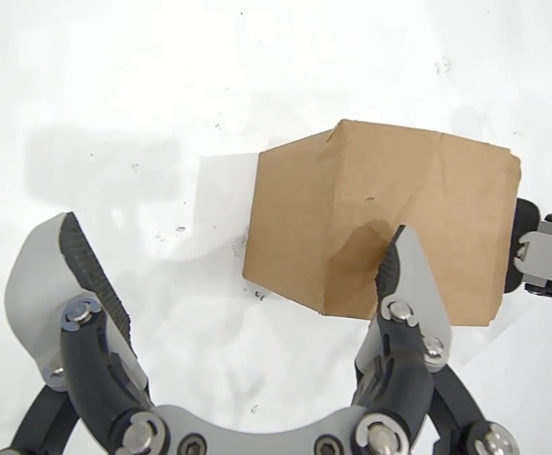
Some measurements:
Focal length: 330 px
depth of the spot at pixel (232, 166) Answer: 19.3 centimetres.
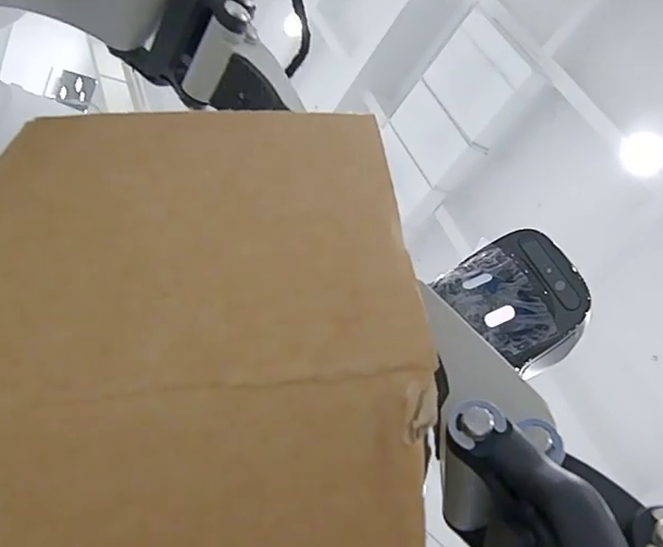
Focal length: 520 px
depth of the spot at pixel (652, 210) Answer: 438.9 centimetres.
